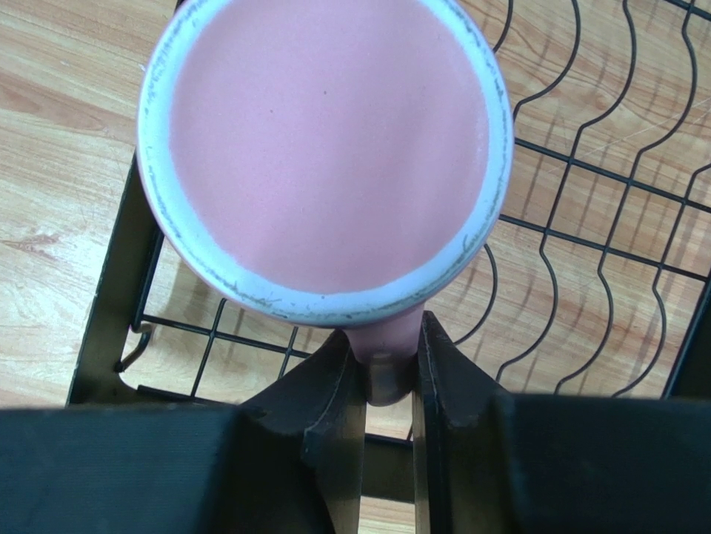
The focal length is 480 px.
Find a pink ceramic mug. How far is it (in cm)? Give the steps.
Position in the image: (325, 130)
Endpoints: (149, 65), (485, 239)
Size in pixels = √((485 − 149)² + (239 − 65)²) = 378 px
Physical size ≈ 5.9 cm
Depth = focal length × physical size ÷ size in pixels = 480 × 5.9 ÷ 378 = 7.5 cm
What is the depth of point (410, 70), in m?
0.073
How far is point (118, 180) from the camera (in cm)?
22.4
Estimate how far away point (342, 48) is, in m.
0.072
